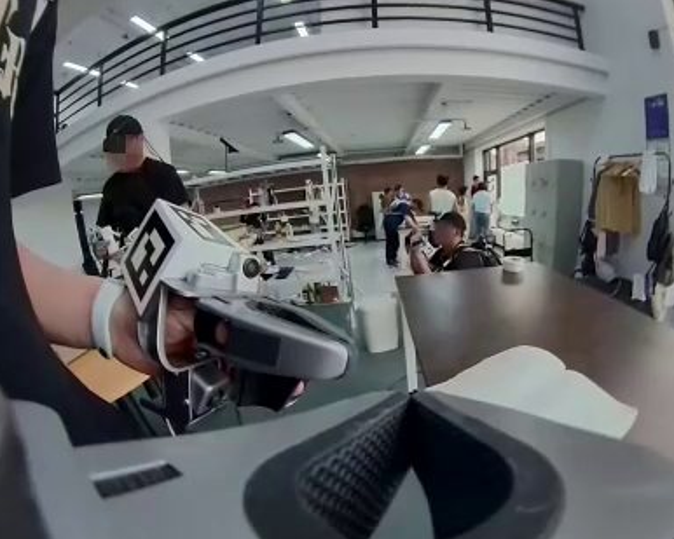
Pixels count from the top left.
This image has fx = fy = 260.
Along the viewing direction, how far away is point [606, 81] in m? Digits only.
1.62
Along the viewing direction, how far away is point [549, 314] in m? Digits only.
0.66
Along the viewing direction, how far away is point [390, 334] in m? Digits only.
1.94
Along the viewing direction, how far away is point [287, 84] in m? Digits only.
2.48
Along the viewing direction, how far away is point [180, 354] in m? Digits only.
0.19
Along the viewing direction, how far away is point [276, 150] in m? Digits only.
5.95
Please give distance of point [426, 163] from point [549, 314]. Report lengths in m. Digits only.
5.11
